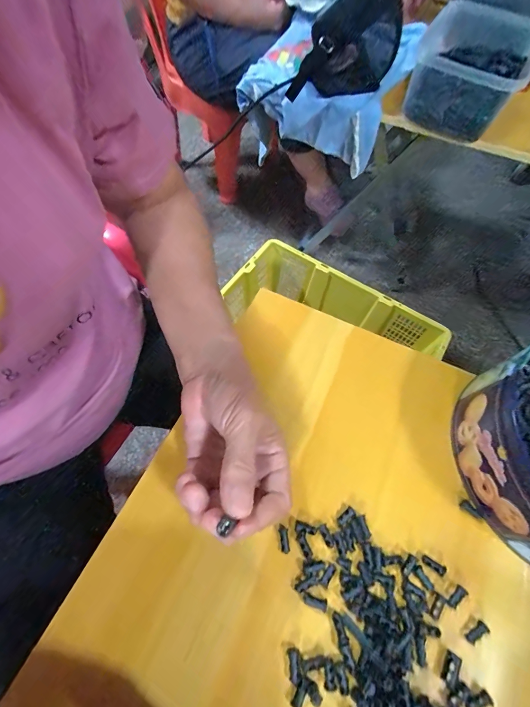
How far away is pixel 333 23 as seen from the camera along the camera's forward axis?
2.256ft

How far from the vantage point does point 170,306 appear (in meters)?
0.285

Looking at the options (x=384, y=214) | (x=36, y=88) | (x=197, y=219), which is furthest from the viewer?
(x=384, y=214)

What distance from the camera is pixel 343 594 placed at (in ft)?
0.741

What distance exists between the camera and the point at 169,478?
265 mm

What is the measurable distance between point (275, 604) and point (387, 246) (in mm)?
1079

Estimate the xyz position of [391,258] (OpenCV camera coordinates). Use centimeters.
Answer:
(43.0, -32.2, 108.2)

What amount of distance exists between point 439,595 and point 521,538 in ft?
0.235

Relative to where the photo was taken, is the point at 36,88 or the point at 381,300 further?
the point at 381,300

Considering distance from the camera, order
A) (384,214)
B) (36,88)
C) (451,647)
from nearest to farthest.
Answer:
(36,88) → (451,647) → (384,214)

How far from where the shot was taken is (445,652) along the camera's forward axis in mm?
215

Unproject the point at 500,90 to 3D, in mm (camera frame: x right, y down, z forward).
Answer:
(332, -370, 448)

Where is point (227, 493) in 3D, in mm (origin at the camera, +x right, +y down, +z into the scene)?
(-22, 83, 189)

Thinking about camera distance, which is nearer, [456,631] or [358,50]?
[456,631]

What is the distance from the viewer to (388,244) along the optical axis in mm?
1062

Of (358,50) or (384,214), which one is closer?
(358,50)

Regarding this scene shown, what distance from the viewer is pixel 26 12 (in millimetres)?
144

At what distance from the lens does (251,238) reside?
3.862 feet

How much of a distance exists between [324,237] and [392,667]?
1.174 m

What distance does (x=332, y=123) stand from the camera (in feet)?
1.894

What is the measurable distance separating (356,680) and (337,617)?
0.111ft

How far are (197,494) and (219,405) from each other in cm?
6.3

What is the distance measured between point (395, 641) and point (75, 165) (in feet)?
1.208
